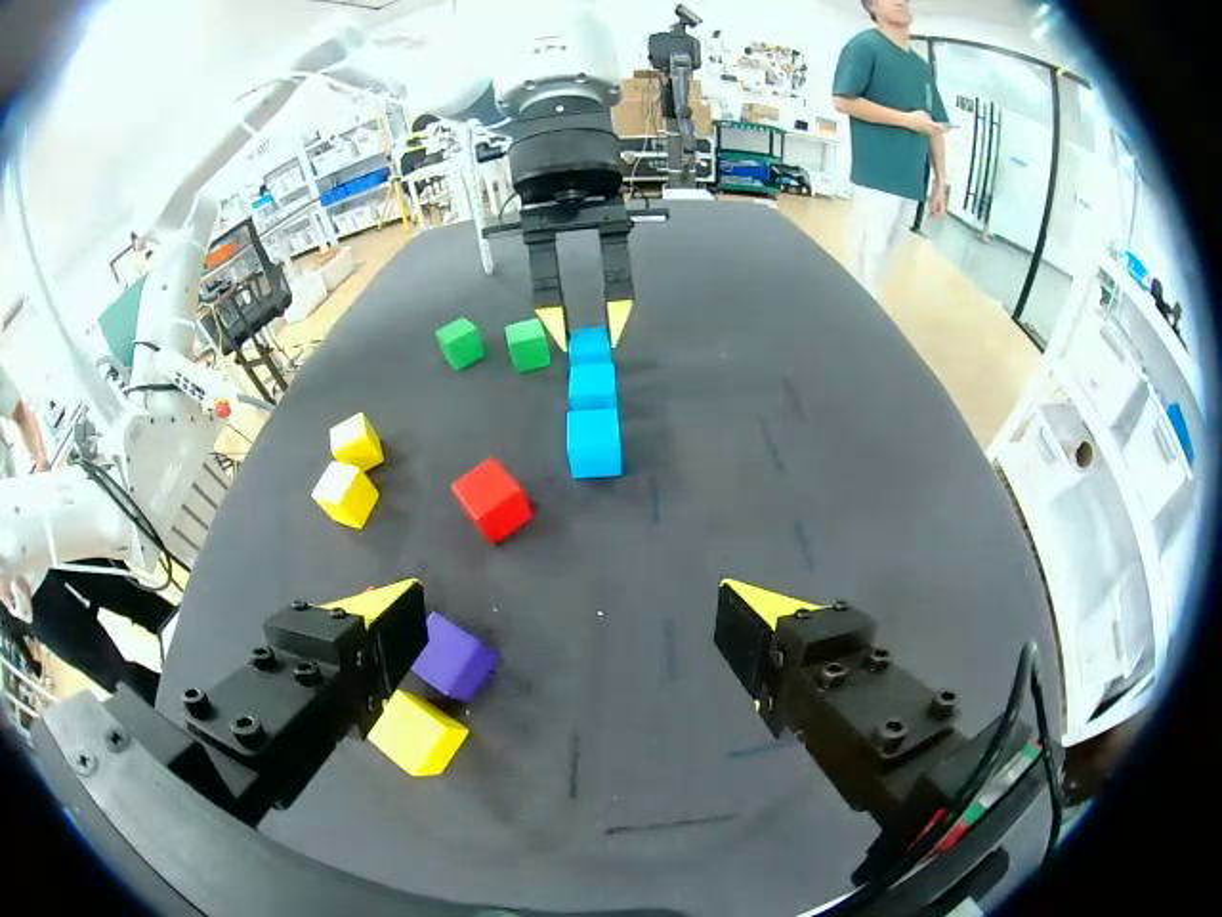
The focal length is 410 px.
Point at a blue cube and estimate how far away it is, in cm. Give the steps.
Pixel: (596, 457)
Edge pixels: (591, 412), (596, 476)
Span in the image = sqrt((596 - 591)^2 + (476 - 412)^2) = 64 px
True span ≈ 3.8 cm
Depth = focal length * true span / span in the image = 410 * 3.8 / 64 = 24.3 cm
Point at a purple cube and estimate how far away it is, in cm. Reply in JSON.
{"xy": [455, 663], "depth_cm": 15.0}
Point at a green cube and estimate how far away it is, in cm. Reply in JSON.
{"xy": [461, 342], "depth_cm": 32.3}
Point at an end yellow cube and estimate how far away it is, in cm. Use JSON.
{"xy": [354, 438], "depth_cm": 25.1}
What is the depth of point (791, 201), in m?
2.98
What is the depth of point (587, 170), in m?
0.19
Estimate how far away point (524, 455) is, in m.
0.27
